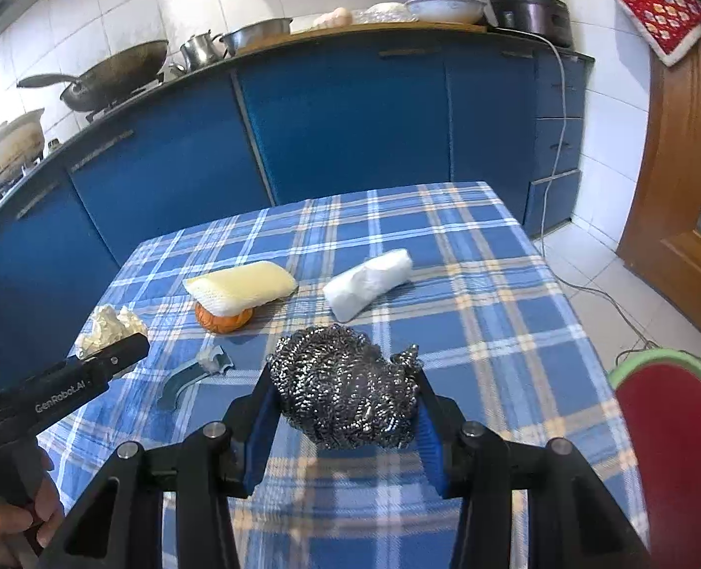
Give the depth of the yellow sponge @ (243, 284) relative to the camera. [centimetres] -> Somewhere near 23.3 cm.
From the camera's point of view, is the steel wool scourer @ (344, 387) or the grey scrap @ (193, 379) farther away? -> the grey scrap
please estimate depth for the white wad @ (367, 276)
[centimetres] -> Maybe 23.2 cm.
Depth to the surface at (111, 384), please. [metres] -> Roughly 0.227 m.
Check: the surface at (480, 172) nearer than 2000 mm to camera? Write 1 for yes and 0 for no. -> 1
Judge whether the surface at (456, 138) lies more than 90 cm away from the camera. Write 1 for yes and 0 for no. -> 0
